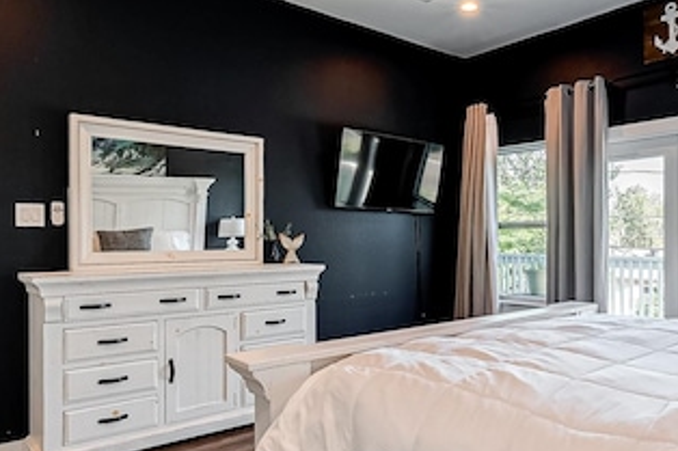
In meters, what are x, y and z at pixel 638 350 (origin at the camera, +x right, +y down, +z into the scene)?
(1.00, 0.42, 1.67)

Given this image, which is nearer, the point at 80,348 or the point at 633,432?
the point at 633,432

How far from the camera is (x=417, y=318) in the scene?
195 inches

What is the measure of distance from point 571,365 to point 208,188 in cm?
291

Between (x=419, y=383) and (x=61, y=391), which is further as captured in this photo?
(x=61, y=391)

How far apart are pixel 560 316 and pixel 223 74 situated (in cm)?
274

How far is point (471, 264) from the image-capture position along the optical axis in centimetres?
468

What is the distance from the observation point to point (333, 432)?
1.55 meters

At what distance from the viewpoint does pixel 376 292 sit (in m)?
4.70

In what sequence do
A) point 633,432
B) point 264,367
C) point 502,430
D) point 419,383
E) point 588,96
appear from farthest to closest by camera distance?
1. point 588,96
2. point 264,367
3. point 419,383
4. point 502,430
5. point 633,432

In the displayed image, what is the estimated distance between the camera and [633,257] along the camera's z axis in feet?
12.2

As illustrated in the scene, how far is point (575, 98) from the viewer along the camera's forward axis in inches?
155

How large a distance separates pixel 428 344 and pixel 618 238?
2.68m

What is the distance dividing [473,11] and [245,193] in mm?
2120

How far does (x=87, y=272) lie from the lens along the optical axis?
3.33 metres

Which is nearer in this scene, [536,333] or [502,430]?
[502,430]

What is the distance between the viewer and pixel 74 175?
3480mm

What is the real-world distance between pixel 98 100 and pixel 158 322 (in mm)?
1365

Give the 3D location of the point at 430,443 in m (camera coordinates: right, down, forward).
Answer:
(0.22, 0.51, 1.26)

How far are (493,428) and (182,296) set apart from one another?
257cm

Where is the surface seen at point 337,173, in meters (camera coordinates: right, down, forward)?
(0.04, -0.39, 4.35)

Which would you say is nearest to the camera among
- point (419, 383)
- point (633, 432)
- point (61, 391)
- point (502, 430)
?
point (633, 432)

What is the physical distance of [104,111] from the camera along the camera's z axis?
364 centimetres
